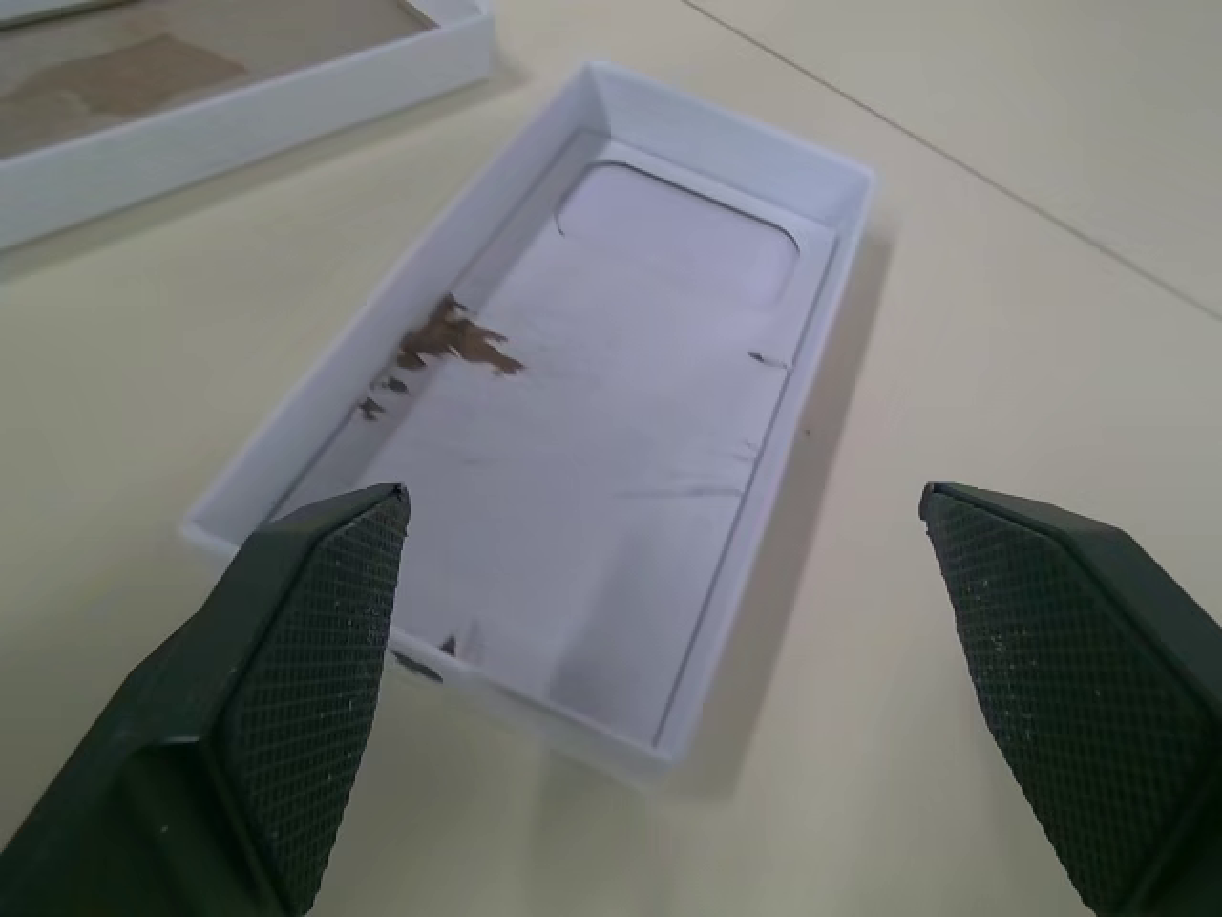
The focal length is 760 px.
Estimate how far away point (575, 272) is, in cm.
22.2
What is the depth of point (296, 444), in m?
0.17
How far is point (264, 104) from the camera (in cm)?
21.2
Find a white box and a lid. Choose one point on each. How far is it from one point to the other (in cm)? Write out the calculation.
White box: pixel (655, 247), depth: about 23.3 cm
Lid: pixel (210, 749), depth: about 5.6 cm
Offset across the image: about 9.8 cm
Depth offset = 23.3 - 5.6 = 17.7 cm
Distance = sqrt(offset across the image^2 + depth offset^2) = sqrt(9.8^2 + 17.7^2) = 20.2 cm
